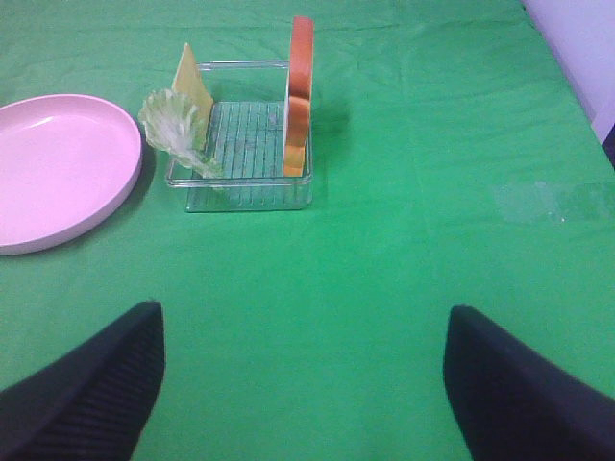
Estimate how far from the lens the spot at pixel (x=93, y=341) is. In m, please. Round it. Format: JSON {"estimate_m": 0.09}
Need to know the nearer one: the spot at pixel (x=583, y=53) or the spot at pixel (x=579, y=394). Format: JSON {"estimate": "spot at pixel (x=579, y=394)"}
Tell me which of the spot at pixel (x=201, y=89) and the spot at pixel (x=281, y=378) sits nearer to the lens. Format: JSON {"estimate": "spot at pixel (x=281, y=378)"}
please estimate depth for the spot at pixel (x=576, y=163)
In m, please. Round it. Format: JSON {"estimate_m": 0.49}
How far does the spot at pixel (x=201, y=89) sit from the spot at pixel (x=579, y=394)? In m, please. Round it. Format: JSON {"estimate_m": 0.52}
In this picture, how far from the camera is the spot at pixel (x=539, y=303)? In m, please. Round it. Format: JSON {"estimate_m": 0.39}
Let me check the distance from the spot at pixel (x=93, y=341) to the spot at pixel (x=576, y=163). In m, please. Round it. Format: JSON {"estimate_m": 0.51}
